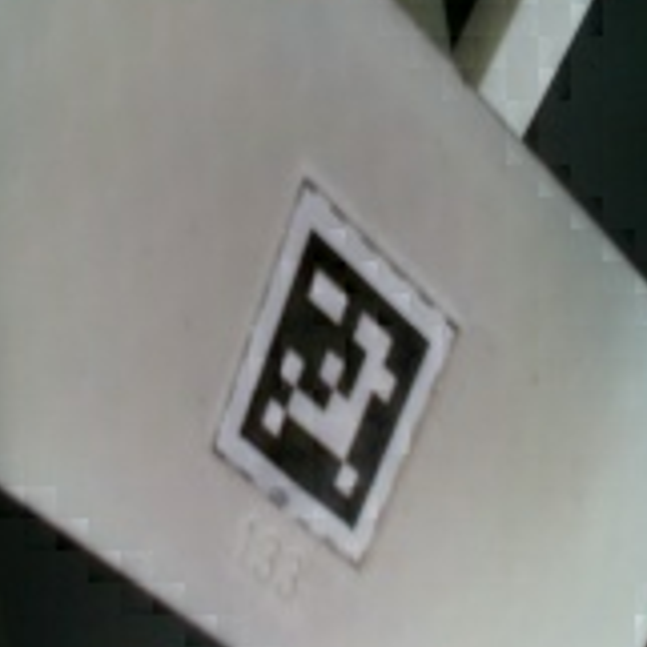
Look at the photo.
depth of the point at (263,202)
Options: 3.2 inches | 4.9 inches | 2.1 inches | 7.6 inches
3.2 inches

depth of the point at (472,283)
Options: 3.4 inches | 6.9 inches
3.4 inches

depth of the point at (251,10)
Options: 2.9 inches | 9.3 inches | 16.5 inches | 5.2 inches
2.9 inches

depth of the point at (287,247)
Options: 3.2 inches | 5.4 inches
3.2 inches

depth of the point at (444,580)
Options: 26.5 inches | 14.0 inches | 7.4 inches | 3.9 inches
3.9 inches

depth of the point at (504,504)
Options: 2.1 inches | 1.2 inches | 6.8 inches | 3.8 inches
3.8 inches

